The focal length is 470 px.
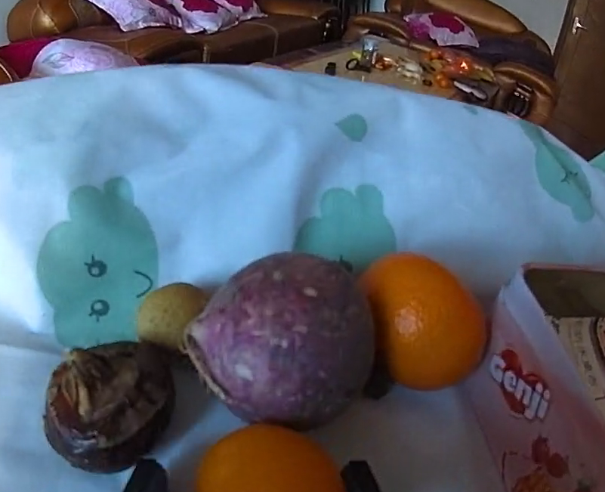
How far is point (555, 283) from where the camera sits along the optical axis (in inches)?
6.03

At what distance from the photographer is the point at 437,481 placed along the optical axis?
4.83 inches

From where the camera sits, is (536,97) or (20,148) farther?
(536,97)

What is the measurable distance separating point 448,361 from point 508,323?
2.4 centimetres

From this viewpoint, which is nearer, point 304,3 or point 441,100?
point 441,100

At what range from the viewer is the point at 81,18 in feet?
6.115

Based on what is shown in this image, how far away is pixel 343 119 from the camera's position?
18.0cm

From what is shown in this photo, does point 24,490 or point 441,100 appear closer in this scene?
point 24,490

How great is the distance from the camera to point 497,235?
0.608ft

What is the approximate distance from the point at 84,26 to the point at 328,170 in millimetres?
2249

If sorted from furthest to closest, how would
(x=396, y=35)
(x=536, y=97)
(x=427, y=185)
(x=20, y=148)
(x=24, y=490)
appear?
1. (x=396, y=35)
2. (x=536, y=97)
3. (x=427, y=185)
4. (x=20, y=148)
5. (x=24, y=490)

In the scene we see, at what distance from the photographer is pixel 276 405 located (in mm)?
108

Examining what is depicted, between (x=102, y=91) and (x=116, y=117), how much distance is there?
1.7cm

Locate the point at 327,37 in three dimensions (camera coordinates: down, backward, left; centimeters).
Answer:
(-157.1, -320.7, -21.6)

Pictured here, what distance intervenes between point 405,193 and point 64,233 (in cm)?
12.9

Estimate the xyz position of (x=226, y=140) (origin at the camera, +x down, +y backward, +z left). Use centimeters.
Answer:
(-4.1, -17.1, 2.7)

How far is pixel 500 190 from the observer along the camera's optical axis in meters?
0.188

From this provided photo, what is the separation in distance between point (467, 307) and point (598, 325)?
10.3 centimetres

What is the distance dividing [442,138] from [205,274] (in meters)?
0.113

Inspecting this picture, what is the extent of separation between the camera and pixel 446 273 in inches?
5.50

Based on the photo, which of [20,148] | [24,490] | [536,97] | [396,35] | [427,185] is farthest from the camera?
[396,35]

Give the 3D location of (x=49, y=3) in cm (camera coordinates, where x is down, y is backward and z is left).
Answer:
(-128.3, -180.9, 115.3)

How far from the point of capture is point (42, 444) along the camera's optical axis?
4.42 inches
